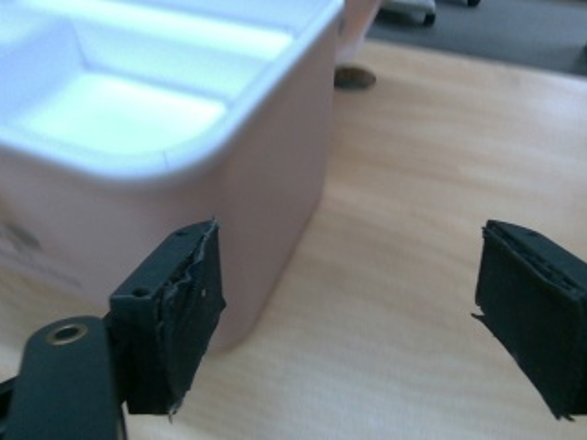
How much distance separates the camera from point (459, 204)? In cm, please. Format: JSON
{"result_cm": 27.1}

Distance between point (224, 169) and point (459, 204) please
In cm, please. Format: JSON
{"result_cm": 20.0}

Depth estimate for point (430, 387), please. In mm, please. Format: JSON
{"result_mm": 193}

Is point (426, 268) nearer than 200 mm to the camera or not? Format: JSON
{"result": false}

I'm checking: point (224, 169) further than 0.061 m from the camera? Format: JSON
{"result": true}

